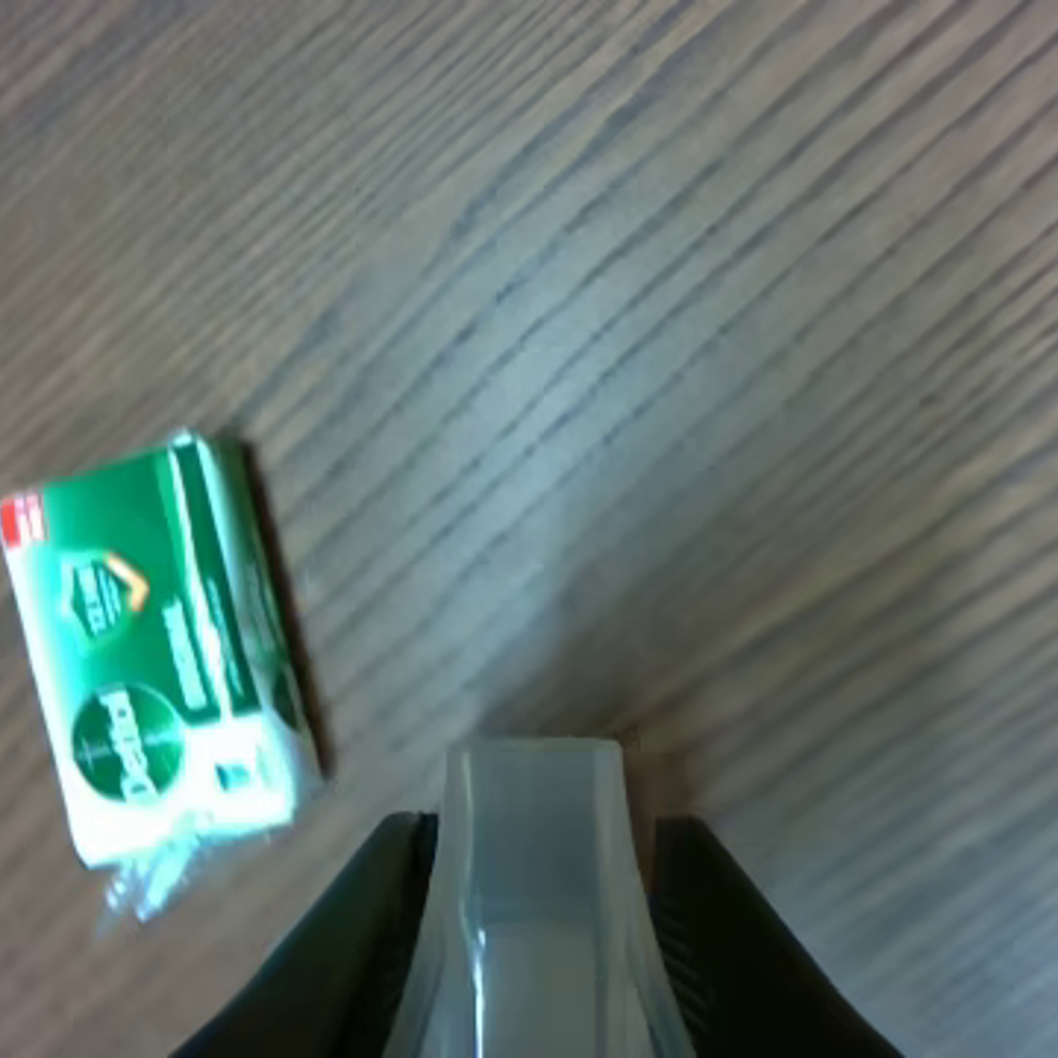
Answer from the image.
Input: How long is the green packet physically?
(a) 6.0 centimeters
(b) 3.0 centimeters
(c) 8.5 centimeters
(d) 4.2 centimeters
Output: (c) 8.5 centimeters
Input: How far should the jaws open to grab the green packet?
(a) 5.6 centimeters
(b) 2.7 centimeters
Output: (a) 5.6 centimeters
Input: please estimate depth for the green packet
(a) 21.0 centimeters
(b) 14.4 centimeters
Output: (a) 21.0 centimeters
